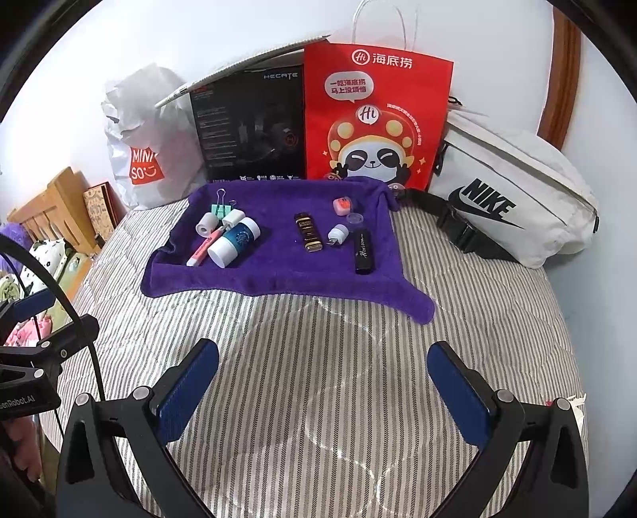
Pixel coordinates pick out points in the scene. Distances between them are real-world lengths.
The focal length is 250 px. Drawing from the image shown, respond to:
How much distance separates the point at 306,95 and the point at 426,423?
18.10 inches

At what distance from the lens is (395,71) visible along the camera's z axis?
266 millimetres

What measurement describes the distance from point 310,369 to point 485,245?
321 millimetres

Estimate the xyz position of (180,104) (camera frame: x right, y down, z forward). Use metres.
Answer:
(-0.291, -0.335, 0.347)

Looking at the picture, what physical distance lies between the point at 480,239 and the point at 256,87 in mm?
435

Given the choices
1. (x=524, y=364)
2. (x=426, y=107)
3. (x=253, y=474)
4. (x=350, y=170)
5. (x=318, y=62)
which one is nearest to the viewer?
(x=253, y=474)

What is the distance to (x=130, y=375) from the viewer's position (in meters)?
0.215

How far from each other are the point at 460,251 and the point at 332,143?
0.901 feet

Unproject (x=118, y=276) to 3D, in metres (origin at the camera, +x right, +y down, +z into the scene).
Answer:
(-0.360, 0.011, 0.318)

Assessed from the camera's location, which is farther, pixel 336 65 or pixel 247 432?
pixel 336 65

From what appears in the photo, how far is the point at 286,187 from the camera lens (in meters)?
0.405

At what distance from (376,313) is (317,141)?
291mm

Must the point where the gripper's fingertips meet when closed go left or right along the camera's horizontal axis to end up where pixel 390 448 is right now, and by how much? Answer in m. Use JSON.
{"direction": "right", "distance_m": 0.063}

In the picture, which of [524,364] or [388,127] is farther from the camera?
[388,127]

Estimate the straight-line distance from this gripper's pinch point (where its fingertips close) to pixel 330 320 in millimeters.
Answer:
150

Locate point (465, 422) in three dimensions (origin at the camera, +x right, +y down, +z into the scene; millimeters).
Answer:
(52, 55, 66)

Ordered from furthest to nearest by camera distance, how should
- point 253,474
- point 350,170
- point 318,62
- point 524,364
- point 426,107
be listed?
point 350,170 → point 426,107 → point 318,62 → point 524,364 → point 253,474

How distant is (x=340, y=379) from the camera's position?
0.234 m

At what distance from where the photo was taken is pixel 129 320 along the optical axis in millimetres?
267

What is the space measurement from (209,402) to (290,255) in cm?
21.6

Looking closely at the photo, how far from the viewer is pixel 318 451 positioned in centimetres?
18.4

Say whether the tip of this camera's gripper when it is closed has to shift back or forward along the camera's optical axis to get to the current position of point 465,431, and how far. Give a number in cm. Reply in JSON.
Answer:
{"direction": "back", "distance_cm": 6.5}

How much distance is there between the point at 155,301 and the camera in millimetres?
289

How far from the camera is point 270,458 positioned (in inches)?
6.97

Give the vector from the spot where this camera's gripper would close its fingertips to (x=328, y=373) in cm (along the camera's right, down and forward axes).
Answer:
(0.4, 7.0, 10.9)

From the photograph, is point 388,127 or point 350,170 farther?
point 350,170

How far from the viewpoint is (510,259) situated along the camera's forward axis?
333 millimetres
